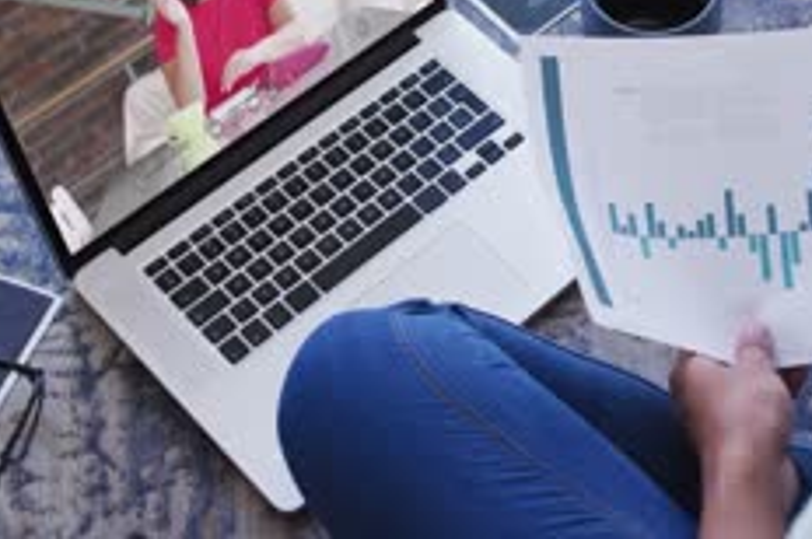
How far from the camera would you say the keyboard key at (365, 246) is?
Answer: Estimated at 1.61m.
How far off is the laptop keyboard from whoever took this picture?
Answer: The camera is 1.62m from the laptop keyboard.
